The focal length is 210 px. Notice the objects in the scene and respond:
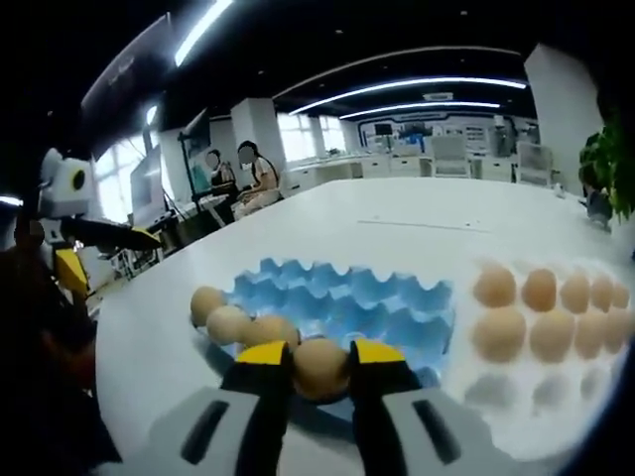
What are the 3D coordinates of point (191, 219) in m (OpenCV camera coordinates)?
(-1.267, -0.257, 1.770)

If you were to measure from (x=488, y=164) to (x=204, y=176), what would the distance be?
2.86 meters

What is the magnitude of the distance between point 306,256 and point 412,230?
19.6cm

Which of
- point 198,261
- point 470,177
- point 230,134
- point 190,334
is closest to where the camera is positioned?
point 190,334

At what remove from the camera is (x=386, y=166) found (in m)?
2.35

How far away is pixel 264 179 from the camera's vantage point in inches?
81.35

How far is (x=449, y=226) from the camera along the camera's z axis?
337 mm

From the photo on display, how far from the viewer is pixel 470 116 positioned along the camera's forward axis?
14.334 feet

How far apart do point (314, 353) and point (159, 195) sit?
0.68m

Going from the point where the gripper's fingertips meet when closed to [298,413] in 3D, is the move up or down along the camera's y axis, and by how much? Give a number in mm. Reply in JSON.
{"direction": "down", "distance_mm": 64}

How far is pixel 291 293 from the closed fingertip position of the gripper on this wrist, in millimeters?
81

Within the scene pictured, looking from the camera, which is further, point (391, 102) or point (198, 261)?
point (391, 102)

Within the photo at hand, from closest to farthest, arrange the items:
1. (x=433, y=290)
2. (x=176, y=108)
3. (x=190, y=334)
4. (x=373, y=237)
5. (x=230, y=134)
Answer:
(x=433, y=290), (x=190, y=334), (x=373, y=237), (x=176, y=108), (x=230, y=134)

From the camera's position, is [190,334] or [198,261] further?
[198,261]

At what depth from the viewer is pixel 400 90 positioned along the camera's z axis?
170.72 inches

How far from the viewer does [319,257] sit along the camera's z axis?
328 mm

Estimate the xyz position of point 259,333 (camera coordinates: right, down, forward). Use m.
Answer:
(-0.042, 0.061, 0.130)

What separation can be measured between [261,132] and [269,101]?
33.50 inches

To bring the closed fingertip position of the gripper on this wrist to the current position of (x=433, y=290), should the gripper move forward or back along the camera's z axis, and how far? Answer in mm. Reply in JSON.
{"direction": "forward", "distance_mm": 44}

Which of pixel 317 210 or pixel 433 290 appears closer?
pixel 433 290

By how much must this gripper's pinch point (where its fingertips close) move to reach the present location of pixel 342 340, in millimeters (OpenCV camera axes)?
(6, 17, 18)

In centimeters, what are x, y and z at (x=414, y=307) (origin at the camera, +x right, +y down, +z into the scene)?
(8.4, 5.6, 16.7)

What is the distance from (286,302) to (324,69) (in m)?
4.30

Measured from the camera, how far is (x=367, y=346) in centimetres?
9.7

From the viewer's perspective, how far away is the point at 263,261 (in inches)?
11.22

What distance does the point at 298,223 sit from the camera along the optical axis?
52.0 cm

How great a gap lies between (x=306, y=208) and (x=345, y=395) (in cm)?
59.2
